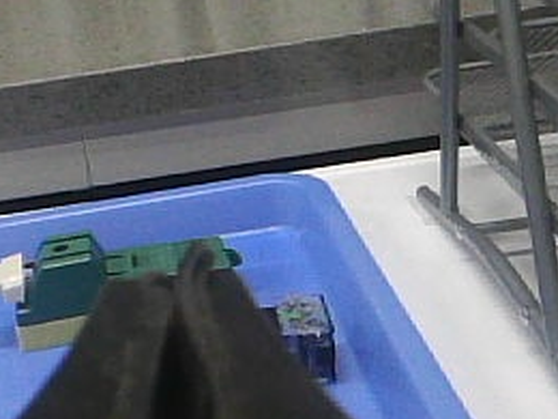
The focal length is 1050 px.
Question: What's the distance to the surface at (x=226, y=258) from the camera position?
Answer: approx. 58.2cm

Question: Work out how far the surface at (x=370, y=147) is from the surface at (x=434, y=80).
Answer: approx. 10.0cm

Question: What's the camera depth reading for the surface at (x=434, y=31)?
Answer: approx. 73.6cm

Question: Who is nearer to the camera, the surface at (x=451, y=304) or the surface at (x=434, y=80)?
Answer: the surface at (x=451, y=304)

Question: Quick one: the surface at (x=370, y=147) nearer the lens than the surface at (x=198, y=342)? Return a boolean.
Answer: false

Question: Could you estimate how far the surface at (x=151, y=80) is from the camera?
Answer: approx. 72.4cm

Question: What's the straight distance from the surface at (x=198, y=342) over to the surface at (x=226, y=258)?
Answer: approx. 48.0cm

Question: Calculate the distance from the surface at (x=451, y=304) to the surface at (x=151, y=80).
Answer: approx. 27.1cm

